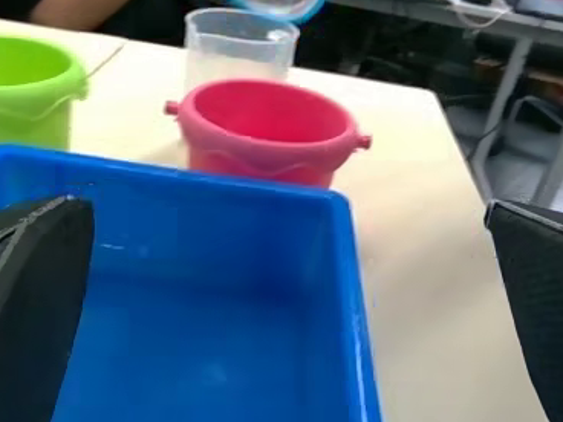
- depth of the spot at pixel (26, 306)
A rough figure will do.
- 0.07 m, roughly.
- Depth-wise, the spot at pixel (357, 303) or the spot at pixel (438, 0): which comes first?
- Pretty sure it's the spot at pixel (357, 303).
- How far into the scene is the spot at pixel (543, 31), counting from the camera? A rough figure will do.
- Depth: 1.24 m.
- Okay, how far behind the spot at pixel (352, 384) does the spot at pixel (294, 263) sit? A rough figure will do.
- Close to 0.13 m.
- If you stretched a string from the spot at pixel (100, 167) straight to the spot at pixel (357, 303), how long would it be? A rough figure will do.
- It comes to 0.16 m.
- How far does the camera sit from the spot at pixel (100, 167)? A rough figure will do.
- Maybe 0.32 m.
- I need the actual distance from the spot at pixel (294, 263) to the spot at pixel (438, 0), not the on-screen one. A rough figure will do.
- Just about 1.04 m.
